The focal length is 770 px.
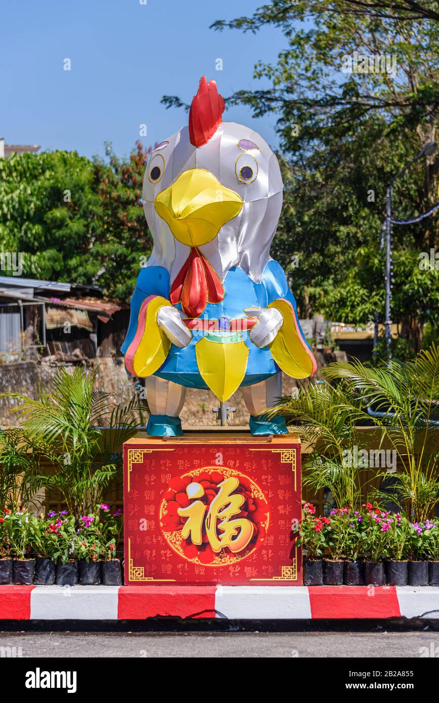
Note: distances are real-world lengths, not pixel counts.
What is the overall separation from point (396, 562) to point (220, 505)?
1188mm

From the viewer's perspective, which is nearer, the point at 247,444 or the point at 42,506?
the point at 247,444

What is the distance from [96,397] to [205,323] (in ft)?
3.93

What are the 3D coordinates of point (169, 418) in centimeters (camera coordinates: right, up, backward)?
(-35, -47, -537)

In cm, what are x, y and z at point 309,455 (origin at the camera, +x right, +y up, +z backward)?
(65, -76, -563)

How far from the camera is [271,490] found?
5047 millimetres

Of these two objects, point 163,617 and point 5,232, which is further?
point 5,232

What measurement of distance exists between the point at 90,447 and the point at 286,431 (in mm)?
1372

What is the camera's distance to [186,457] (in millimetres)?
5062

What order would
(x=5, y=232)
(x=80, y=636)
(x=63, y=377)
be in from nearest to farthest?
(x=80, y=636) < (x=63, y=377) < (x=5, y=232)

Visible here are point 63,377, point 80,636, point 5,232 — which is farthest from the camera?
point 5,232

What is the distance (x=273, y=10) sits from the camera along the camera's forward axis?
1250 centimetres

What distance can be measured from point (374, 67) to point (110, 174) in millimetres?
11029

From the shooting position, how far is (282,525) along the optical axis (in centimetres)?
504

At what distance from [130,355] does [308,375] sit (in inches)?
47.2

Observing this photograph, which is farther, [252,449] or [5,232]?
[5,232]

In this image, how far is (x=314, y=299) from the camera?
105ft

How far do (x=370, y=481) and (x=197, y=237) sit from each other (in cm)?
229

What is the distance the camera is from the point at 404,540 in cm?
498

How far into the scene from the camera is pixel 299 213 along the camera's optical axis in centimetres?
1834

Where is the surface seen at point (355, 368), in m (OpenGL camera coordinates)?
(0.95, -0.12, -5.42)

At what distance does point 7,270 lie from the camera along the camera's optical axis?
24.9m

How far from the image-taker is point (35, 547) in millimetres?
5145
